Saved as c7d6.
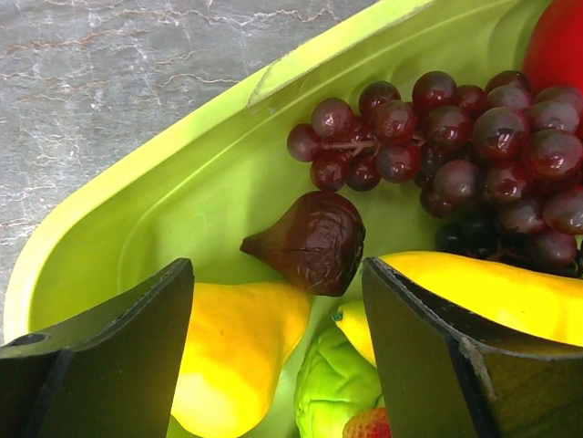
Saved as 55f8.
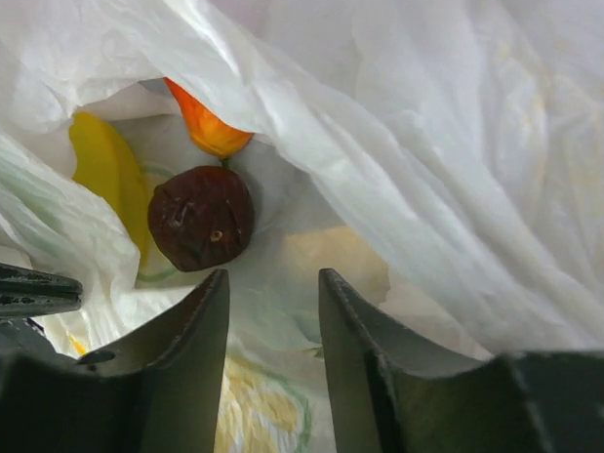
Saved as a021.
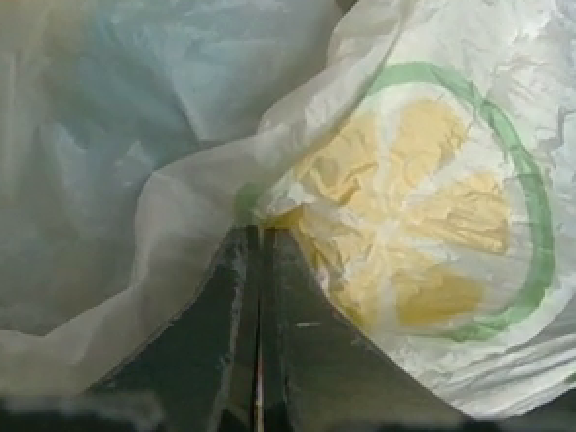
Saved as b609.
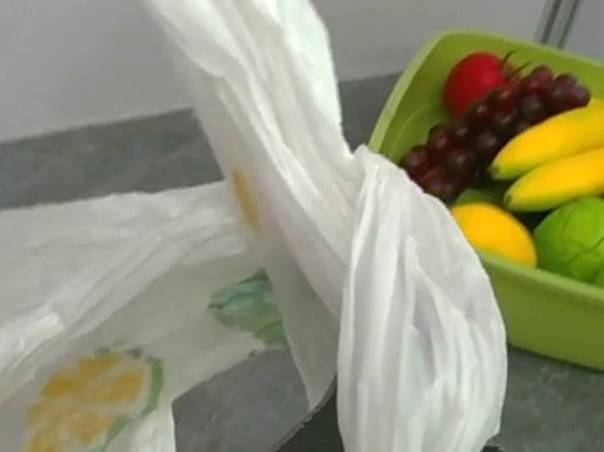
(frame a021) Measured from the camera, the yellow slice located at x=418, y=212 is 6.4 in away.
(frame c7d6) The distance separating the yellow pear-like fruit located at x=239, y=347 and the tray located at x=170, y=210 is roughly 3.2 in.
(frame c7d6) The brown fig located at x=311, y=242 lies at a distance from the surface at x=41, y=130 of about 5.9 in.
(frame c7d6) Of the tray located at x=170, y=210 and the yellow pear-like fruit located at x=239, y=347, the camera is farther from the tray.
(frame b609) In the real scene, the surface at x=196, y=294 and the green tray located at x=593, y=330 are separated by 14.5 in, point to point.
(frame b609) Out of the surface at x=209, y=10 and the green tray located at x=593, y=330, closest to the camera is the surface at x=209, y=10.
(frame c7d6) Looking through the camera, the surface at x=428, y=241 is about 9.1 in away.
